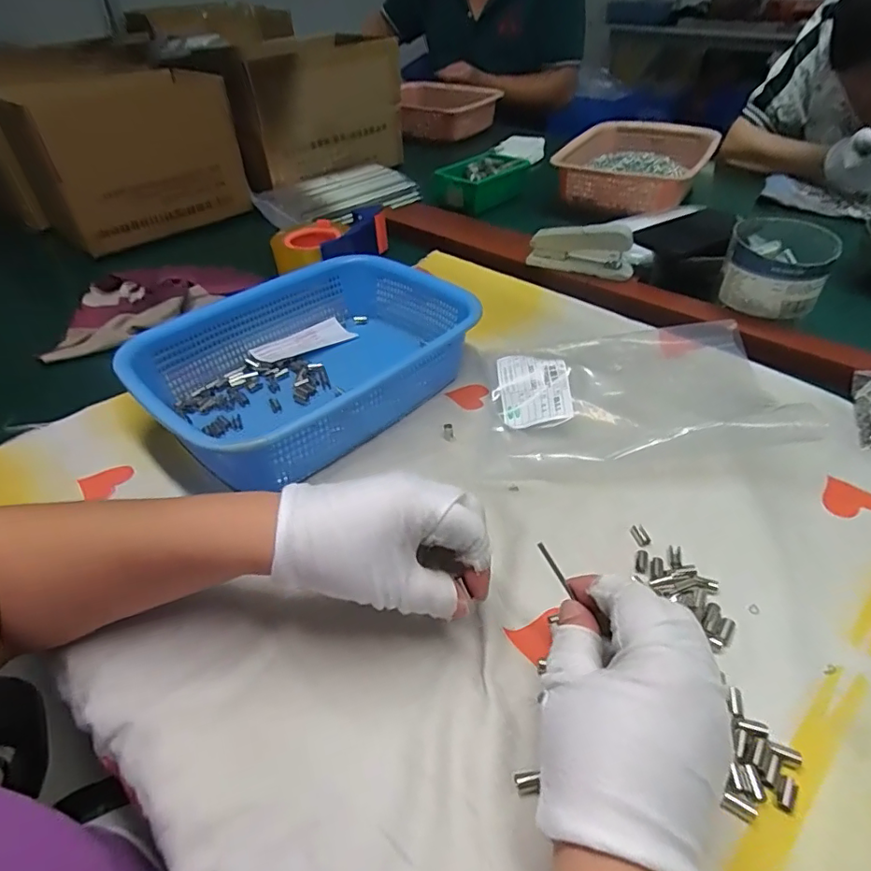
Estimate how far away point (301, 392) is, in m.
0.448
